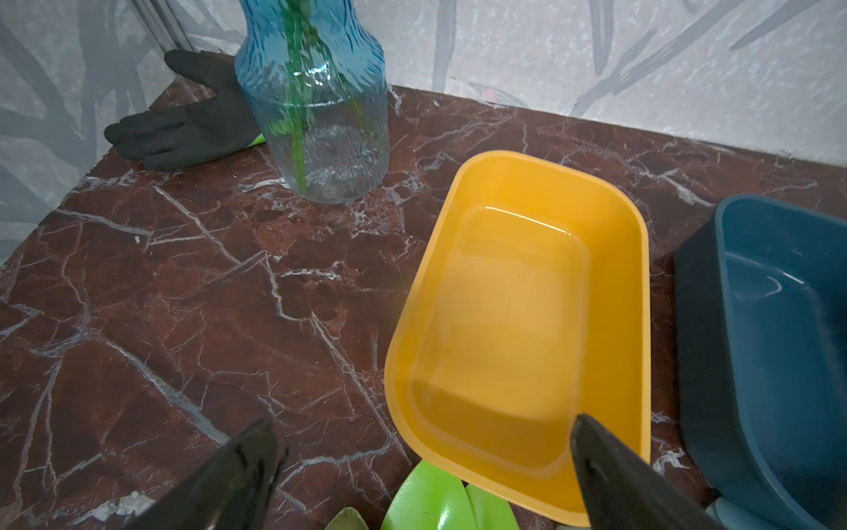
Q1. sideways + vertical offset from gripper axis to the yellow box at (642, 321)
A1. right 6.1 in, down 1.6 in

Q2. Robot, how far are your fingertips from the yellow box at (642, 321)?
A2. 7.6 in

